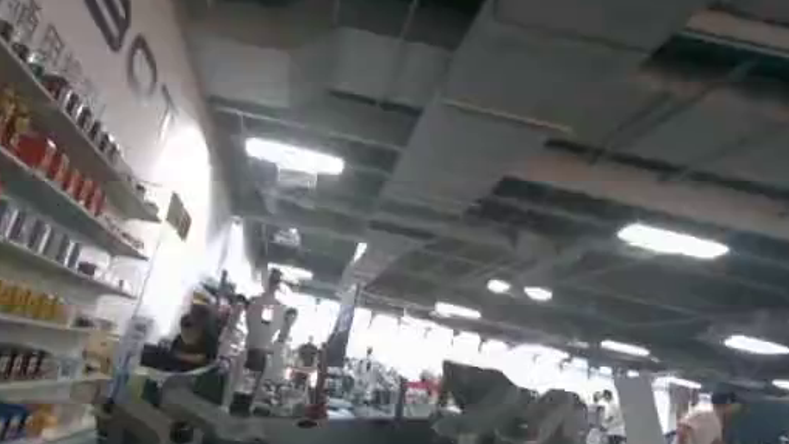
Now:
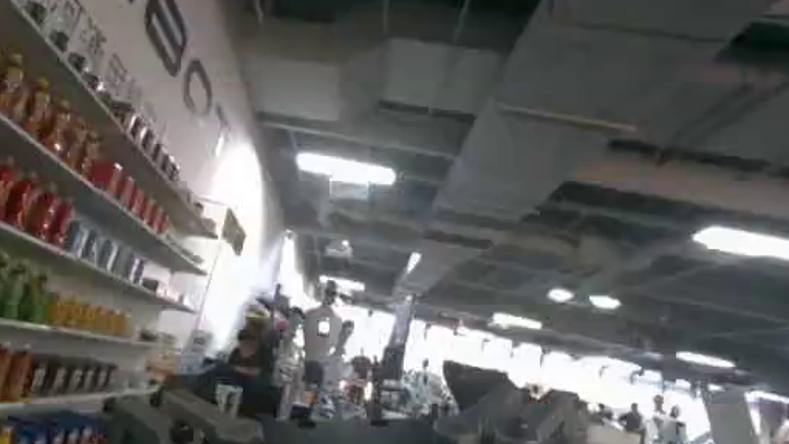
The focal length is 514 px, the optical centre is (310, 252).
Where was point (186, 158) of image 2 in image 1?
[128, 138]
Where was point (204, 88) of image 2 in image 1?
[149, 67]
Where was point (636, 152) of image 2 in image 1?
[571, 151]
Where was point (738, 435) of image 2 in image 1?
[645, 417]
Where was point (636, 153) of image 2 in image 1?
[571, 153]
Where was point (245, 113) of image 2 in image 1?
[192, 95]
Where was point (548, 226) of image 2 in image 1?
[488, 220]
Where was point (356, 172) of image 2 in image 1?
[305, 160]
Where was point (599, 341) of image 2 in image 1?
[532, 330]
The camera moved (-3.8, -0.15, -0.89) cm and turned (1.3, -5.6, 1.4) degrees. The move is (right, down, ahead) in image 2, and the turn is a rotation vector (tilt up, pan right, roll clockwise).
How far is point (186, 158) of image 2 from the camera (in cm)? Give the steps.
In image 1: (128, 138)
Lens distortion: small
Without the rotation = (128, 138) rotated by (-1.3, 5.6, -1.4) degrees = (181, 157)
Shift in x = 181 - 186 = -5 px, too small to triangulate
Estimated depth: about 410.6 cm
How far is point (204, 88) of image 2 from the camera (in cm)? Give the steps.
In image 1: (149, 67)
Lens distortion: small
Without the rotation = (149, 67) rotated by (-1.3, 5.6, -1.4) degrees = (200, 88)
Shift in x = 200 - 204 = -4 px, too small to triangulate
Estimated depth: about 427.1 cm
